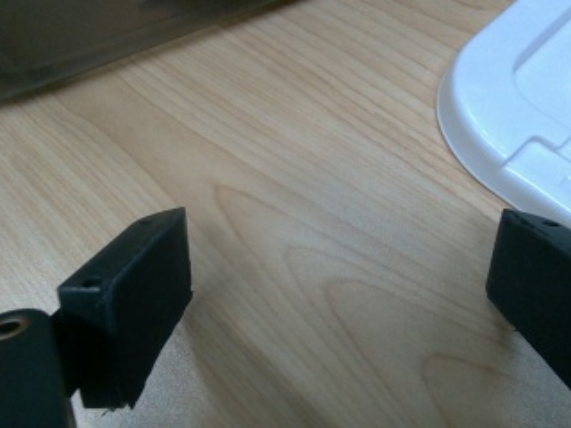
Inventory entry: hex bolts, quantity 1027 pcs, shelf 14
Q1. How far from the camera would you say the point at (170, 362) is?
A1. Approx. 97 millimeters

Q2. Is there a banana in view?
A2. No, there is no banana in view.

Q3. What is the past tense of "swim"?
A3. Swam

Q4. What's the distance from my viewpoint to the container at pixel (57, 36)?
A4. Approx. 134 millimeters

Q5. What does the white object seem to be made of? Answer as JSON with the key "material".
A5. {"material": "plastic"}

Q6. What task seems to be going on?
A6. Moving an open gripper over a tabletop

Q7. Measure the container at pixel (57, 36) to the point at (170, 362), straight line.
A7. Approx. 115 millimeters

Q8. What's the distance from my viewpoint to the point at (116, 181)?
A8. Approx. 126 millimeters

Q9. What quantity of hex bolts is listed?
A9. The listed quantity is 1027 pcs.

